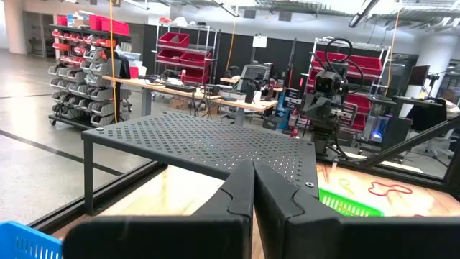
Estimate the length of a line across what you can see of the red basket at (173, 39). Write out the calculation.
True size ≈ 61.2 cm
Opposite edges: (160, 37), (189, 41)
Apparent size = √((189 − 160)² + (41 − 37)²) = 29 px
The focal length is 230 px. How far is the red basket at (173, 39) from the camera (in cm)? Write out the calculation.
Depth = focal length × true size ÷ apparent size = 230 × 61.2 ÷ 29 = 485.4 cm
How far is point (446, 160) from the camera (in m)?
3.800
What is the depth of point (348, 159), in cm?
72.8
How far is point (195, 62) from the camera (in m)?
4.567
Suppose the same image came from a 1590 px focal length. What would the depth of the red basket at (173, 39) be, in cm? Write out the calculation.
Depth = focal length × true size ÷ apparent size = 1590 × 61.2 ÷ 29 = 3355.4 cm
